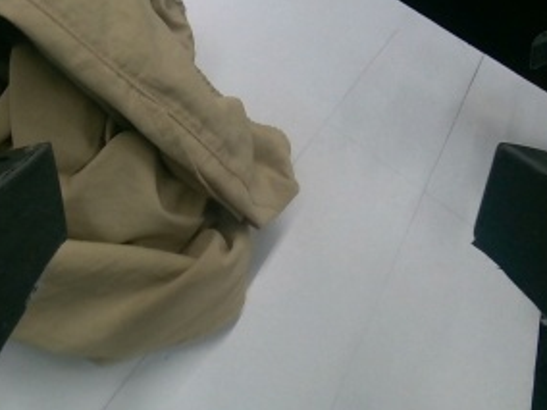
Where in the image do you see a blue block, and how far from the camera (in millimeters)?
No blue block in view

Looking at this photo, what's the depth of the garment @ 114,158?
About 151 mm

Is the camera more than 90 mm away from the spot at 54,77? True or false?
True

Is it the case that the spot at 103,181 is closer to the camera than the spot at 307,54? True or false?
True

